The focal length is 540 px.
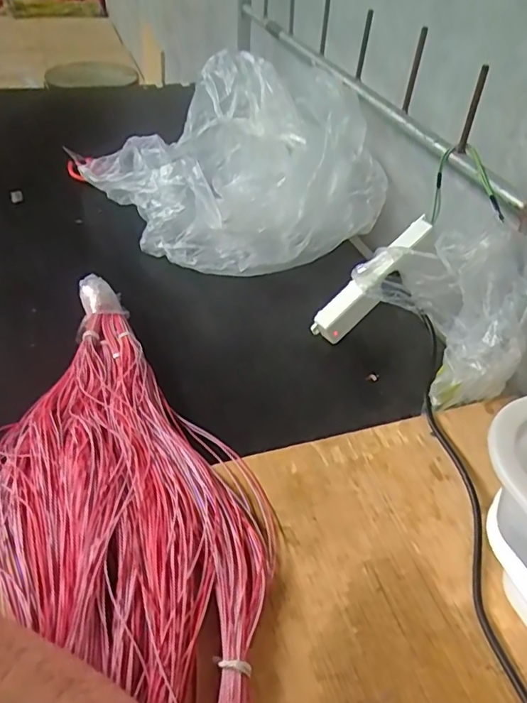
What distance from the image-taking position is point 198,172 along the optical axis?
75.0 cm

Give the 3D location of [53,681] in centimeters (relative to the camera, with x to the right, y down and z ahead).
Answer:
(-11.6, 18.3, 30.0)

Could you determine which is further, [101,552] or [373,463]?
[373,463]

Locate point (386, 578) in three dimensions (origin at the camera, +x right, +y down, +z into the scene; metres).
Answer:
(0.097, 0.180, 0.431)

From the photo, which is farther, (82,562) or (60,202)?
(60,202)

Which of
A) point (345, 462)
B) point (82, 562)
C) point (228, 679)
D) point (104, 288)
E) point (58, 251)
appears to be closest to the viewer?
point (228, 679)

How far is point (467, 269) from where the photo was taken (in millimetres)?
544

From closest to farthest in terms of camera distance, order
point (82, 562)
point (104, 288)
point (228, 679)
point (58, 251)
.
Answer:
1. point (228, 679)
2. point (82, 562)
3. point (104, 288)
4. point (58, 251)

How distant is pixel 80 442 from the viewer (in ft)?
1.66

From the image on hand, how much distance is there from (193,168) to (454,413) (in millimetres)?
473

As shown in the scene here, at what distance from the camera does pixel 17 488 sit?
0.47 m

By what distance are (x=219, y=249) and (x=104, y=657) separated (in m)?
0.57

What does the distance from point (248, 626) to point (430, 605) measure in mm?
143

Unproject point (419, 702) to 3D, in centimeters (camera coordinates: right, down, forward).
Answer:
(10.6, 23.9, 36.9)

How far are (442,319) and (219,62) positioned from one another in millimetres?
597

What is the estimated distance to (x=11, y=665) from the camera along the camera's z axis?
30.1 cm

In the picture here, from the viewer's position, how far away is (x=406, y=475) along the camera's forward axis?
1.660ft

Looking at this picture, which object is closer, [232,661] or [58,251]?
[232,661]

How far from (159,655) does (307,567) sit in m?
0.13

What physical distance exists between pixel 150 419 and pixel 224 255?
33.1 centimetres

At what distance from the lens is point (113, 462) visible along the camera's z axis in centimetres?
47.0

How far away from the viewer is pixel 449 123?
2.535ft

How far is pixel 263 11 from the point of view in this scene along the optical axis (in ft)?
3.79
